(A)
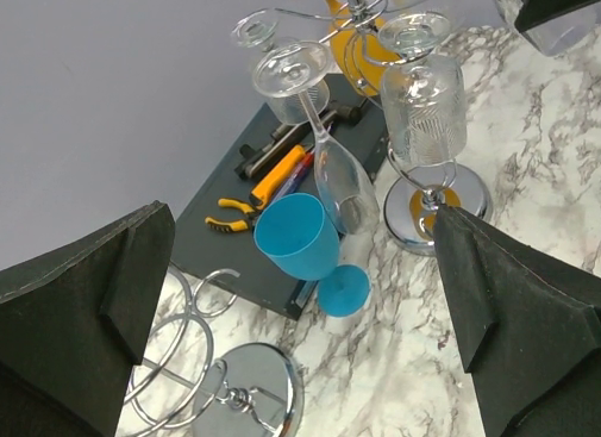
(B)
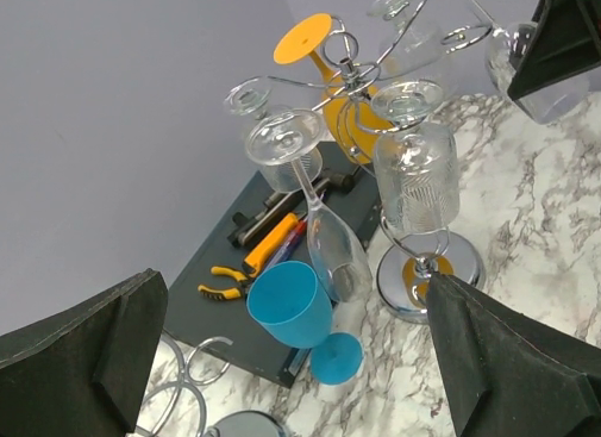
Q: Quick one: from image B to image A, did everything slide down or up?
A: up
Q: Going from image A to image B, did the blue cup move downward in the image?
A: yes
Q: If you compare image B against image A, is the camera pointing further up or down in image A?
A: down
